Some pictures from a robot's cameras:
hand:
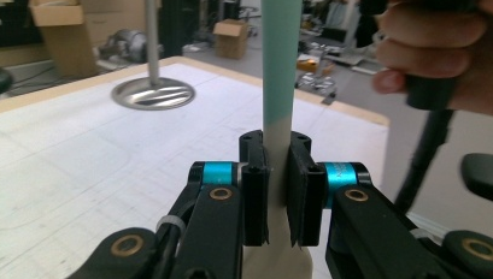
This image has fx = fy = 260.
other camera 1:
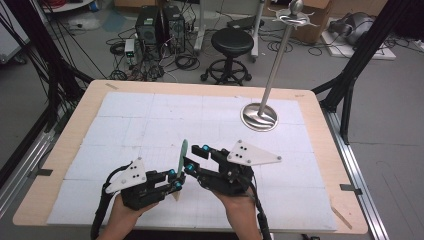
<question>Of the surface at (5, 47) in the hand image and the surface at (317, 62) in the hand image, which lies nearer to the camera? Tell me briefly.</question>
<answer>The surface at (5, 47) in the hand image.</answer>
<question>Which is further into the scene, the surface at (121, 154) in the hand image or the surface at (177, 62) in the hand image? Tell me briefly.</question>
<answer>Farther: the surface at (177, 62) in the hand image</answer>
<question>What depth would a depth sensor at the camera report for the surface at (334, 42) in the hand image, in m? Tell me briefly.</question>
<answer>2.13 metres, roughly.</answer>
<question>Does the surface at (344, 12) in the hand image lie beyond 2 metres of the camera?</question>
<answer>Yes</answer>
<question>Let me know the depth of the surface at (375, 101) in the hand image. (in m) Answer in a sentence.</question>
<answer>Its depth is about 2.34 metres.</answer>
